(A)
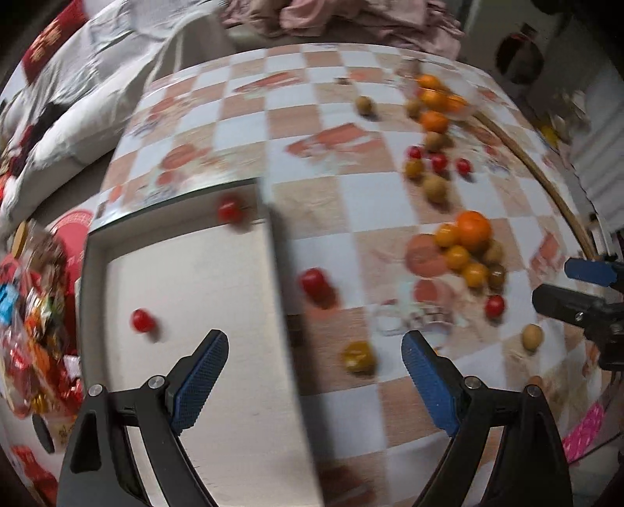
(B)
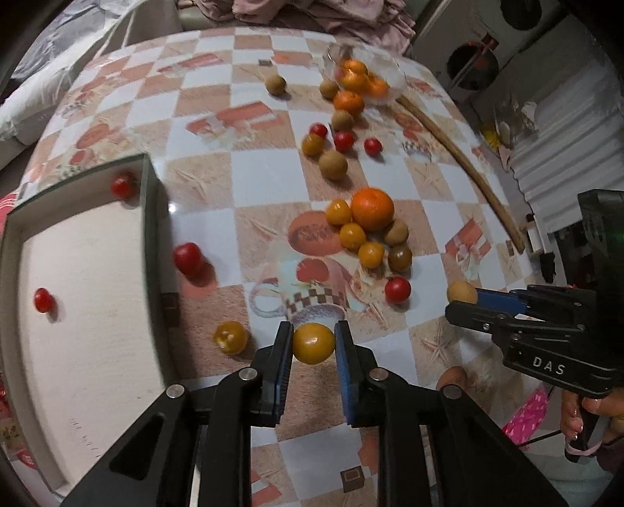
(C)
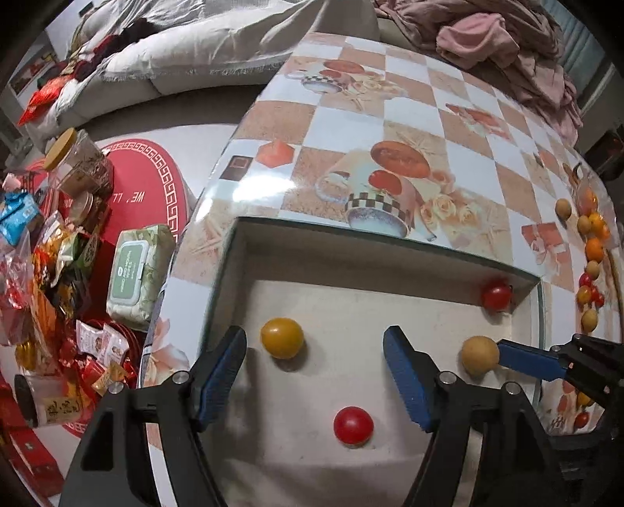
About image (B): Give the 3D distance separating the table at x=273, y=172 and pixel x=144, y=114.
It's about 18.6 cm.
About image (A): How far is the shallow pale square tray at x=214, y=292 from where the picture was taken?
It's about 18.8 cm away.
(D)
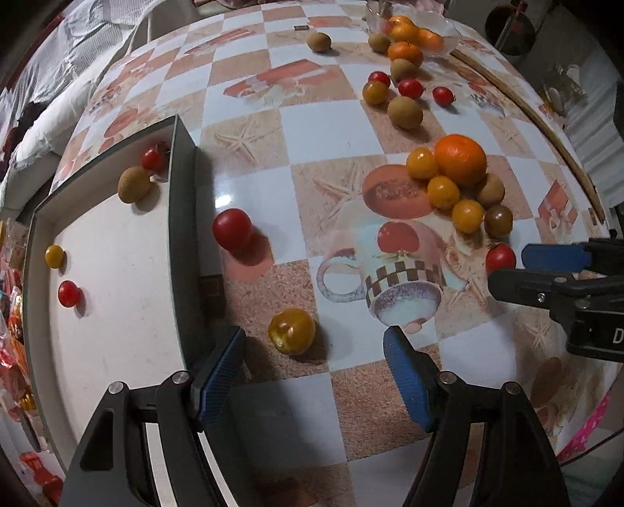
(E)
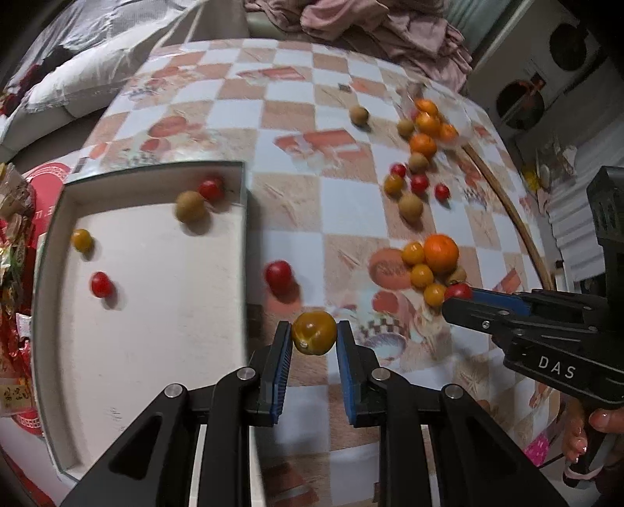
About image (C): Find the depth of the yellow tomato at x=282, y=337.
About 11.8 cm.
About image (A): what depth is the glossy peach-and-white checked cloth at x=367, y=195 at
The glossy peach-and-white checked cloth at x=367, y=195 sits about 21.8 cm away.
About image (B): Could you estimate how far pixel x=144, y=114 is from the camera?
That's 18.5 cm.
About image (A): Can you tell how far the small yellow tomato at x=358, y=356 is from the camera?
It's roughly 15.9 cm from the lens.
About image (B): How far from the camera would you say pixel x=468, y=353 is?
About 21.3 cm.
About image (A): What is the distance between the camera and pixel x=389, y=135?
It's about 24.5 cm away.
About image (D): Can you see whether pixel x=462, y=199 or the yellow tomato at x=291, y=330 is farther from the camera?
Pixel x=462, y=199 is the farther one.
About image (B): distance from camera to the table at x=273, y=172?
20.6 cm.
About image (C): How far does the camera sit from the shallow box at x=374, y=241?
I'd estimate 12.2 cm.
